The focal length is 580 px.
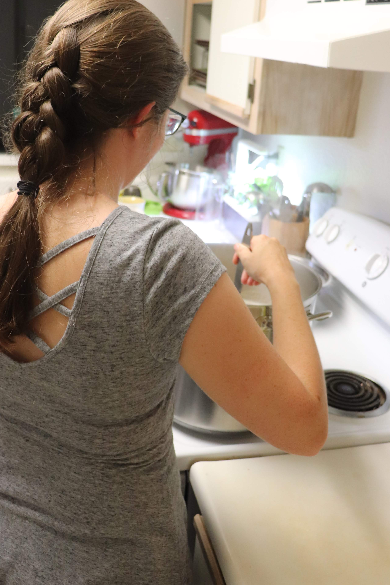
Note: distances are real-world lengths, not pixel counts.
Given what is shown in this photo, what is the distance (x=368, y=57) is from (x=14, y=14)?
2.41m

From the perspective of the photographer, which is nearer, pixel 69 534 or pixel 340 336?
pixel 69 534

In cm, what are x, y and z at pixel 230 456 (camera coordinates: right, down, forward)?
(6, 28, 101)

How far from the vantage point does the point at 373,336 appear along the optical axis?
141cm

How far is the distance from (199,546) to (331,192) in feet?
3.69

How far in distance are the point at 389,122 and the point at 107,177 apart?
103cm

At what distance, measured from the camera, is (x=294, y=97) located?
1.55 metres

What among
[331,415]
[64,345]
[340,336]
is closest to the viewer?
[64,345]

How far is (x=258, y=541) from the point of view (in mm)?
833

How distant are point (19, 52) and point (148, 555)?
9.01 feet

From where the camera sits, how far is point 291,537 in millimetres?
842

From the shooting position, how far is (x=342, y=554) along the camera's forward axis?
0.82 m

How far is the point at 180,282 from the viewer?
59 centimetres

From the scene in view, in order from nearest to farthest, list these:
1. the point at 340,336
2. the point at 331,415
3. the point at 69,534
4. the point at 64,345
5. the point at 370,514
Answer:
the point at 64,345 < the point at 69,534 < the point at 370,514 < the point at 331,415 < the point at 340,336

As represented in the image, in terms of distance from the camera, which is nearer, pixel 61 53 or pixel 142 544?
pixel 61 53

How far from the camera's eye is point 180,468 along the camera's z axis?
1002mm

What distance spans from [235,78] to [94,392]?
1290 mm

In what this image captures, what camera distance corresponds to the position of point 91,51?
614 mm

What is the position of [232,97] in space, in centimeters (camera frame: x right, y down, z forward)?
(11, -58, 171)

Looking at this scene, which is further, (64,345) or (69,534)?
(69,534)

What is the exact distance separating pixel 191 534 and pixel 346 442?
32 centimetres

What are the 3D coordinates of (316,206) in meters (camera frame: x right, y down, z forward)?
(0.38, -0.27, 1.81)

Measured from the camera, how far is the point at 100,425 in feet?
2.25
